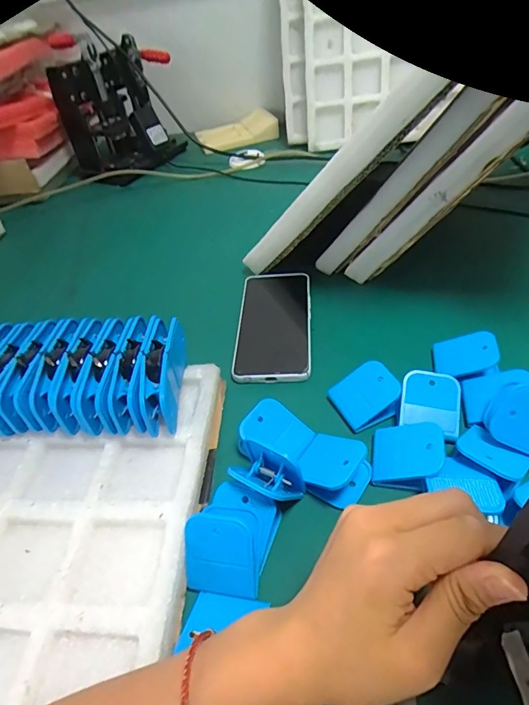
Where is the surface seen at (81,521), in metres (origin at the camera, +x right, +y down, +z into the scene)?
(-0.130, 0.120, 0.304)

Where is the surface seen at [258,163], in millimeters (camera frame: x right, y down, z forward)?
(-11, -371, 840)

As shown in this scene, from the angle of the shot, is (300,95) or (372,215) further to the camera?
(300,95)

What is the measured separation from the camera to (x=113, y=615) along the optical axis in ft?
0.830

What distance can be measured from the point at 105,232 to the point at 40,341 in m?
0.395

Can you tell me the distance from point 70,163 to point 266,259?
58.9cm

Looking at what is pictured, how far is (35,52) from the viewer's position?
870 mm

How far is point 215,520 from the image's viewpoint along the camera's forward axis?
280 mm

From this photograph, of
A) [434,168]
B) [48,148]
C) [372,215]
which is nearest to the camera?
[434,168]

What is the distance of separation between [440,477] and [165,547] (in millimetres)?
197

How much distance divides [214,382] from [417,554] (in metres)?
0.248

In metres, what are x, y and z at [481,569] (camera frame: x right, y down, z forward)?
(0.087, 0.087, 0.171)

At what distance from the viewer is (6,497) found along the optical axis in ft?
1.062

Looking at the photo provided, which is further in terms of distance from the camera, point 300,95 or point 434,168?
point 300,95

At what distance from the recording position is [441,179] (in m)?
0.394

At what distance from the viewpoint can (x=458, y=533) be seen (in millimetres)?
179

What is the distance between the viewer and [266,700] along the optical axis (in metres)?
0.184

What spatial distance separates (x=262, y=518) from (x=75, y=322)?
0.256m

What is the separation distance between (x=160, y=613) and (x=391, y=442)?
0.666ft

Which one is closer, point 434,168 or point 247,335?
point 434,168

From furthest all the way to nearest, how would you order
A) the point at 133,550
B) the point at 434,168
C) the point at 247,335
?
the point at 247,335 > the point at 434,168 > the point at 133,550

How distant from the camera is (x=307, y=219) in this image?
1.499 feet

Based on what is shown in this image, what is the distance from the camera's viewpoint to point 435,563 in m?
0.174
